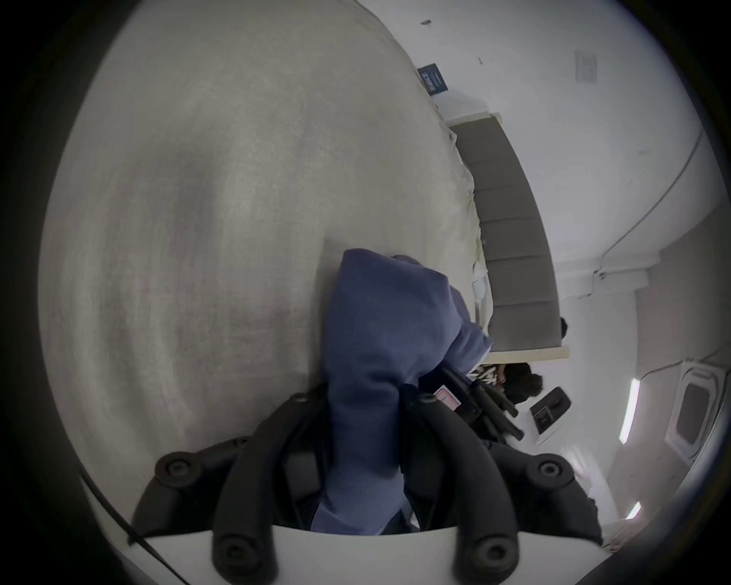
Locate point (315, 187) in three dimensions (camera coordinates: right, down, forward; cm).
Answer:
(-2.6, -5.4, 10.0)

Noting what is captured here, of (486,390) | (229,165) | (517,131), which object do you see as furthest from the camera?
(517,131)

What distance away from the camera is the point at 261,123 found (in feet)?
0.227

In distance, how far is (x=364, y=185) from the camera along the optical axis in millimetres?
141

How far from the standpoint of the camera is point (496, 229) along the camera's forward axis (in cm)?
69.1

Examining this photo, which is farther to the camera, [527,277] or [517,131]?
[517,131]

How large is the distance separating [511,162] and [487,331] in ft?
2.390

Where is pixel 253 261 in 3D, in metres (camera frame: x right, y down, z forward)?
(-0.042, -0.012, 0.073)

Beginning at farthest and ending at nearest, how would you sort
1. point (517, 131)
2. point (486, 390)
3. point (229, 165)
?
point (517, 131), point (486, 390), point (229, 165)

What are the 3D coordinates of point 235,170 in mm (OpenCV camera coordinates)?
(-49, -46, 63)

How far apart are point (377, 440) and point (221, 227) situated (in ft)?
0.341

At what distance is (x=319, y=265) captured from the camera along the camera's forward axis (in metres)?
0.103

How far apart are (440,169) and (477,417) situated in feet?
1.420

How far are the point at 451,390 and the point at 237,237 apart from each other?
0.548ft

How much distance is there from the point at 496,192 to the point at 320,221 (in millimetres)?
888

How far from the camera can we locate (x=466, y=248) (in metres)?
0.489

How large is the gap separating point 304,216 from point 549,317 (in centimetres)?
79.3

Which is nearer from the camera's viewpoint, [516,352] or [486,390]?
[486,390]

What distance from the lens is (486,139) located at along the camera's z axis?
743 millimetres

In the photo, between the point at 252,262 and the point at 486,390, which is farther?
the point at 486,390

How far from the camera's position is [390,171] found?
0.179 m

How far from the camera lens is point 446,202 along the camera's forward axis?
376 mm

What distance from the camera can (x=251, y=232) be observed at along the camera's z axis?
72mm
